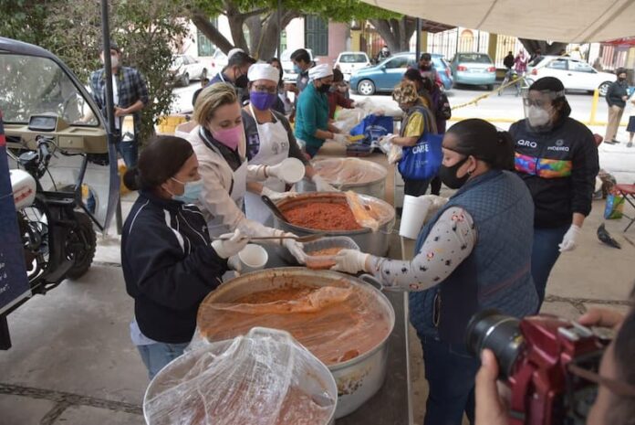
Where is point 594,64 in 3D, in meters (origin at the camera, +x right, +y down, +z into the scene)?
(14.86, -7.93, 27.55)

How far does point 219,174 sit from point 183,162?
644 mm

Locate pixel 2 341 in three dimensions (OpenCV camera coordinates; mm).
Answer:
(-1812, 740, 2951)

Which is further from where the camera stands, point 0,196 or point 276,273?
point 0,196

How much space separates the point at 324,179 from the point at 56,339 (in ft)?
7.32

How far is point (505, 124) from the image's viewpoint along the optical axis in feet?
42.5

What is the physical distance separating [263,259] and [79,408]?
156 centimetres

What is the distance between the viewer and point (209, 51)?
2927 cm

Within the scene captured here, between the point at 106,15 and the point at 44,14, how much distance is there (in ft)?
12.0

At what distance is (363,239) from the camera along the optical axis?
2506mm

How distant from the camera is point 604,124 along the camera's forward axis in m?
13.1

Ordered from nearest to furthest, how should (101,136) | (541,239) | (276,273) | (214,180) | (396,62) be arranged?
1. (276,273)
2. (214,180)
3. (541,239)
4. (101,136)
5. (396,62)

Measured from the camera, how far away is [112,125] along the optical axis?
15.6 ft

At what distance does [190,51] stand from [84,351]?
85.4 ft

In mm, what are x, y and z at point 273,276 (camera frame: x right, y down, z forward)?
(-184, 265, 2133)

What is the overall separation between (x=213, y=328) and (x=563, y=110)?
2434 mm

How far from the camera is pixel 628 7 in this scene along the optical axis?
3.98m

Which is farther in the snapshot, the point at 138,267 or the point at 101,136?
the point at 101,136

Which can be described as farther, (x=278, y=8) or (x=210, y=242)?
(x=278, y=8)

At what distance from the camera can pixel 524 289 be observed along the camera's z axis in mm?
1962

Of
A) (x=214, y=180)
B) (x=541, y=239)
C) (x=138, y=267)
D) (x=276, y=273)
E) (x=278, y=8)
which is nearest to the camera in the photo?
(x=138, y=267)

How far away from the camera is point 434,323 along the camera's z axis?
81.0 inches

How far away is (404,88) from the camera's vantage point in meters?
4.42
